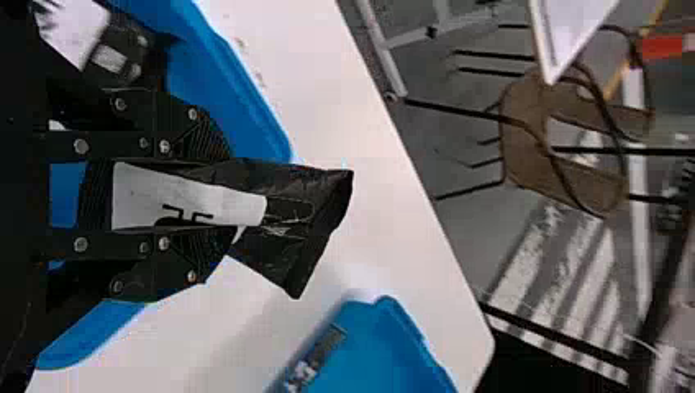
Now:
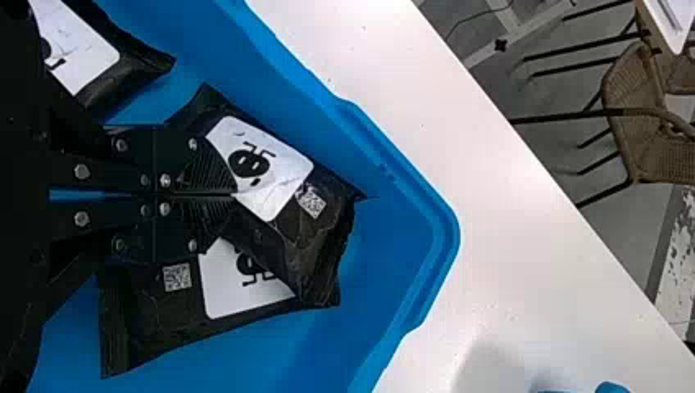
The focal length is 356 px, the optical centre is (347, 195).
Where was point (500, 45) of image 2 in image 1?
[430, 31]
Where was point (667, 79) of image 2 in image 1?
[558, 106]
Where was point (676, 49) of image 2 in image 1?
[550, 81]
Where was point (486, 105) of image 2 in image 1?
[363, 77]
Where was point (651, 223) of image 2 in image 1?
[517, 222]
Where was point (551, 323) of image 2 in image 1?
[372, 257]
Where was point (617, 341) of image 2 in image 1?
[421, 282]
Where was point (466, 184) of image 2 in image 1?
[329, 134]
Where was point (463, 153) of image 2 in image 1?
[332, 109]
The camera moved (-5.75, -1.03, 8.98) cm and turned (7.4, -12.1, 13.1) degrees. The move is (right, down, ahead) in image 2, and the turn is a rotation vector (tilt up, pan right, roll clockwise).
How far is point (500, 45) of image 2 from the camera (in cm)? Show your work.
Match in image 1: (430, 31)
Lens distortion: small
Corrected for the turn = (430, 31) rotated by (-7.4, 12.1, -13.1) degrees = (471, 53)
Parallax in x = 471 - 500 = -29 px
Pixels from centre = 471 - 347 = 124 px
Depth = (focal length * move right - pixels from centre * move ahead) / parallax = (356 * (-5.75) - 124 * 8.98) / (-29) = (-2047 - 1113.52) / (-29) = -3160.52 / (-29) = 109.0 cm
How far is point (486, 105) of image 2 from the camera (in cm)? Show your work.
Match in image 1: (363, 77)
Lens distortion: small
Corrected for the turn = (363, 77) rotated by (-7.4, 12.1, -13.1) degrees = (416, 115)
Parallax in x = 416 - 486 = -70 px
Pixels from centre = 416 - 347 = 69 px
Depth = (focal length * move right - pixels from centre * move ahead) / parallax = (356 * (-5.75) - 69 * 8.98) / (-70) = (-2047 - 619.62) / (-70) = -2666.62 / (-70) = 38.1 cm
